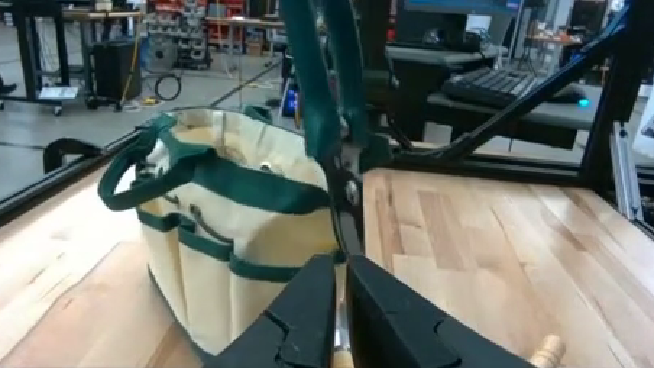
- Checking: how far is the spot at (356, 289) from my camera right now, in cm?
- 9.2 cm or so.
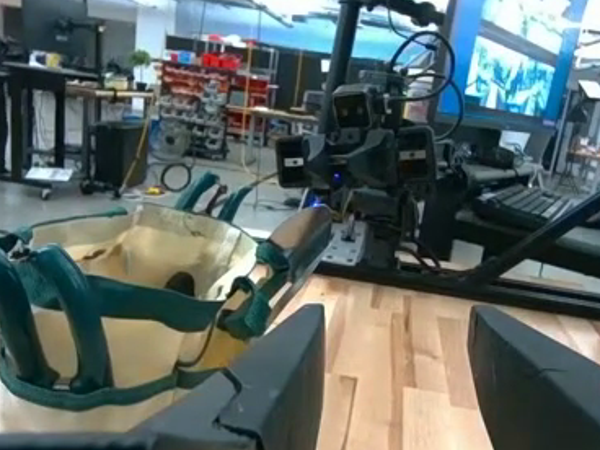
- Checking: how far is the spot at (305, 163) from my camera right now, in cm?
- 61.2 cm or so.
